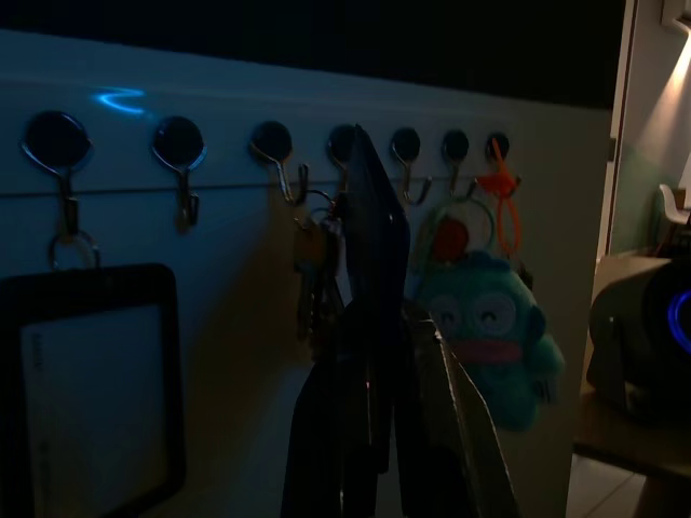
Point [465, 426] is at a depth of 3 in.
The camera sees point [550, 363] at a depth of 10 in.
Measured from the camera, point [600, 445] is 18 in away.
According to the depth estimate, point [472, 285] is 10 in from the camera.
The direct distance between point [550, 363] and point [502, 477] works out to 8 in.
